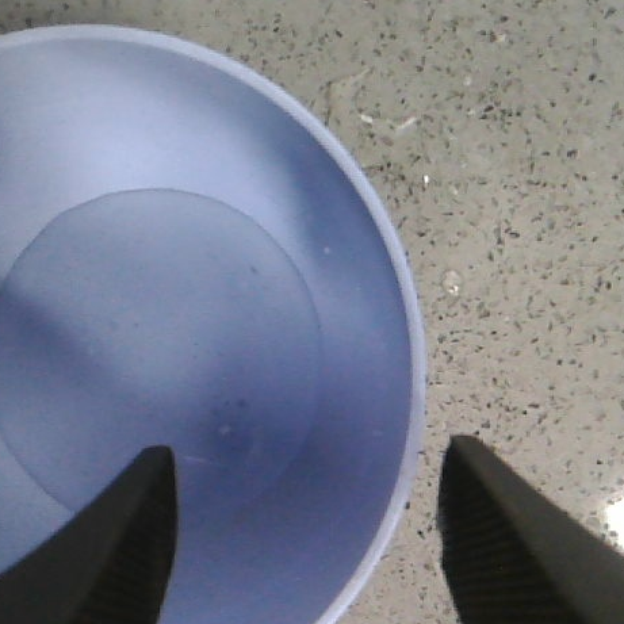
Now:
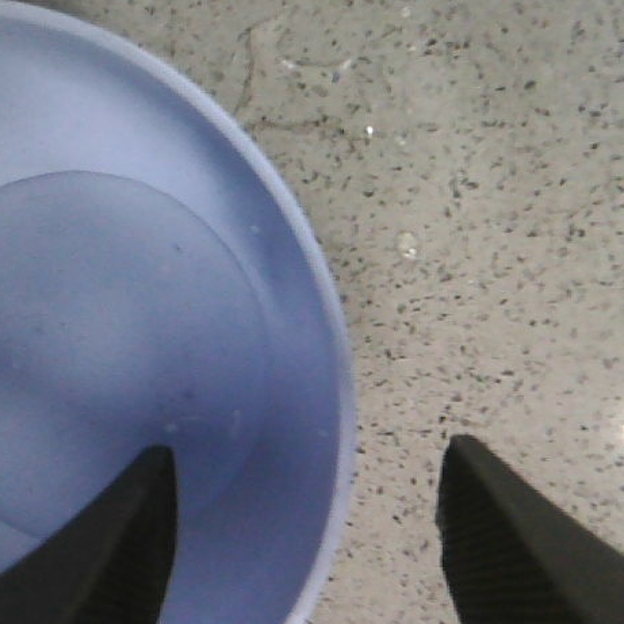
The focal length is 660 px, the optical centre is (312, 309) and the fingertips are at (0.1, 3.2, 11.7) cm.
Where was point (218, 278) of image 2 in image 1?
[285, 297]
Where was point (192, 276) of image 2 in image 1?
[261, 294]
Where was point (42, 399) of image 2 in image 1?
[108, 391]
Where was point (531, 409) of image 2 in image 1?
[552, 441]
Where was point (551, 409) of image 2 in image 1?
[571, 442]
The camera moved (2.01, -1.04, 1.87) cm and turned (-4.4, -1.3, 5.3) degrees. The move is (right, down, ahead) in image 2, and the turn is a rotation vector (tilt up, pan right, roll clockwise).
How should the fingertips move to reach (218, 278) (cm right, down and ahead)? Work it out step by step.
Same point in image 1: (285, 297)
Lens distortion: small
Without the rotation = (285, 297) rotated by (4.4, 1.3, -5.3) degrees = (297, 248)
Disparity in x = 297 − 218 = 79 px
Pixels from centre = 297 − 312 = -15 px
Depth = (focal length × move right − pixels from centre × move ahead) / disparity = (660 × 2.01 − (-15) × 1.87) / 79 = (1326.6 − (-28.05)) / 79 = 1354.65 / 79 = 17.1 cm
Right of the camera = (x − centre x) × depth / focal length = (218 − 312) × 17.1 / 660 = -2.4 cm
Down from the camera = (y − centre y) × depth / focal length = (278 − 309) × 17.1 / 660 = -0.8 cm
From the fingertips = (right, down, depth) − fingertips = (-2.4, -0.8, 17.1) − (0.1, 3.2, 11.7) = (-2.5, -4.0, 5.4) cm
Between the fingers? no
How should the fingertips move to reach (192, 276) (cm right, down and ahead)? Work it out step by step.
Same point in image 1: (261, 294)
Lens distortion: small
Without the rotation = (261, 294) rotated by (4.4, 1.3, -5.3) degrees = (272, 247)
Disparity in x = 272 − 192 = 80 px
Pixels from centre = 272 − 312 = -40 px
Depth = (focal length × move right − pixels from centre × move ahead) / disparity = (660 × 2.01 − (-40) × 1.87) / 80 = (1326.6 − (-74.8)) / 80 = 1401.4 / 80 = 17.5 cm
Right of the camera = (x − centre x) × depth / focal length = (192 − 312) × 17.5 / 660 = -3.2 cm
Down from the camera = (y − centre y) × depth / focal length = (276 − 309) × 17.5 / 660 = -0.9 cm
From the fingertips = (right, down, depth) − fingertips = (-3.2, -0.9, 17.5) − (0.1, 3.2, 11.7) = (-3.3, -4.1, 5.8) cm
Between the fingers? no
